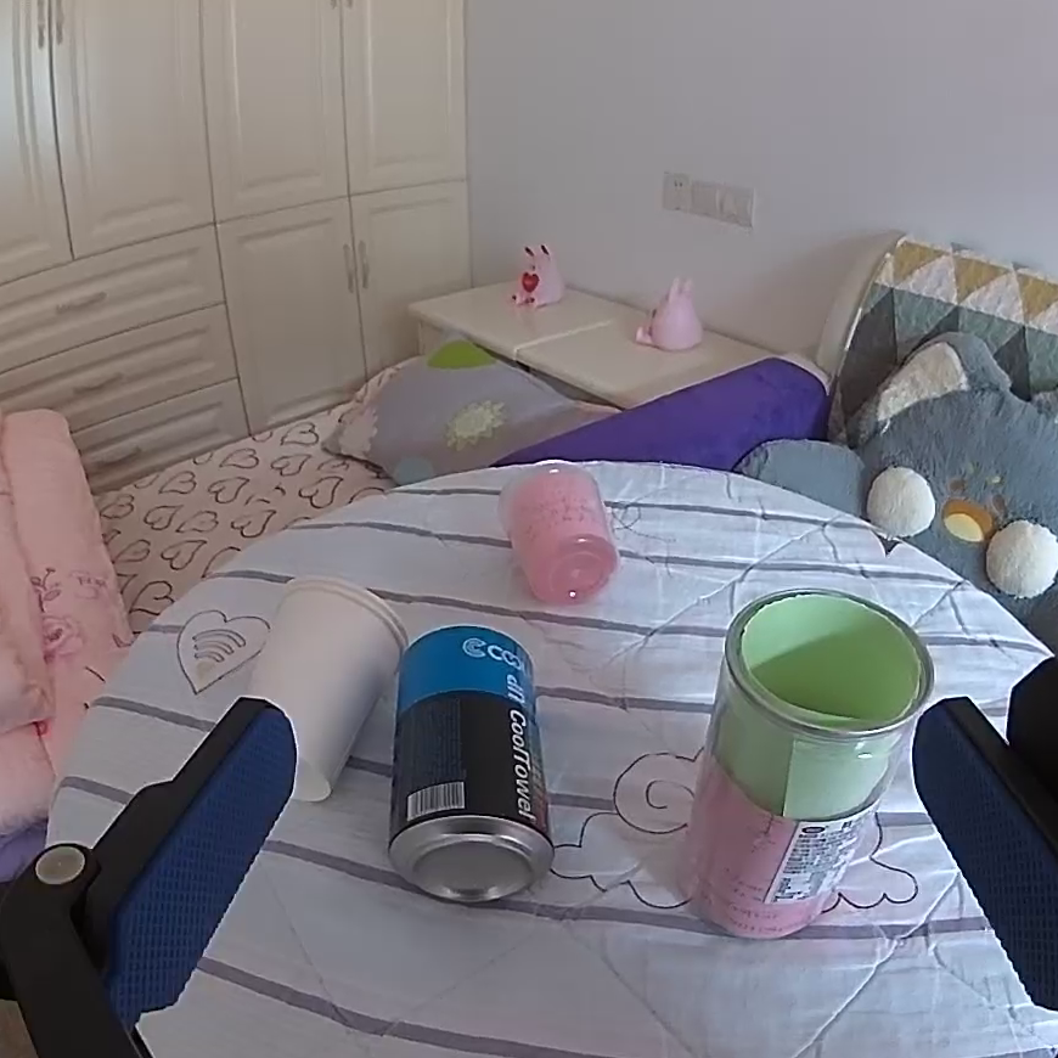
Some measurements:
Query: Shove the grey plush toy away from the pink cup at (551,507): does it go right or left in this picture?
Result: right
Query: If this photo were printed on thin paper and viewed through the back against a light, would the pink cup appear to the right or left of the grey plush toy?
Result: right
